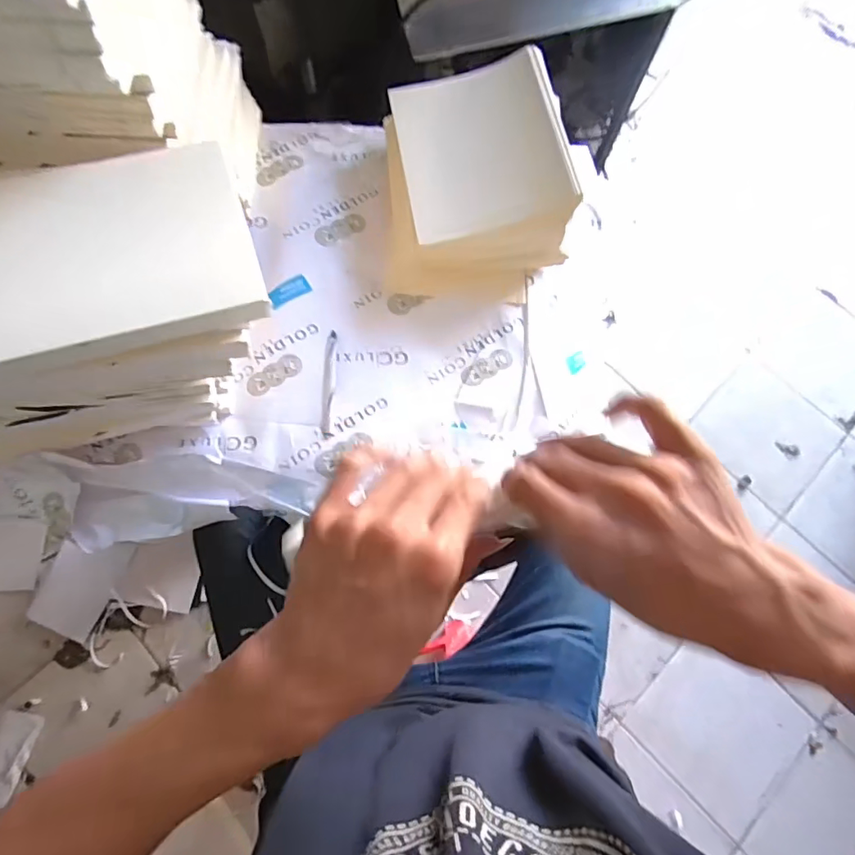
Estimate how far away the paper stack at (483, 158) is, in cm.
56.6
